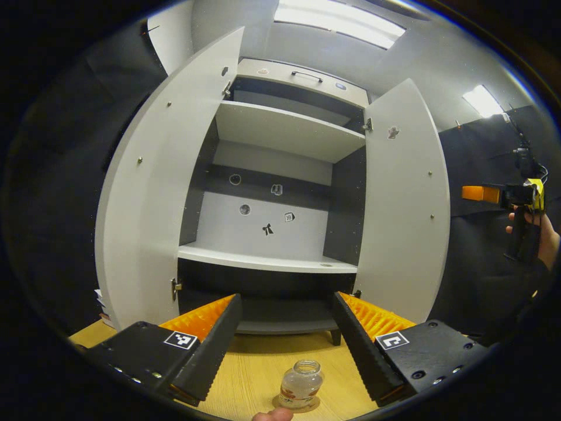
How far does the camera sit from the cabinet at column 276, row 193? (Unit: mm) 649 millimetres
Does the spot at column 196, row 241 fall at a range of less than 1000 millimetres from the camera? Yes
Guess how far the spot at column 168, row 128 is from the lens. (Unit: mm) 204 millimetres
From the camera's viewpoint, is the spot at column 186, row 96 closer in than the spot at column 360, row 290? Yes
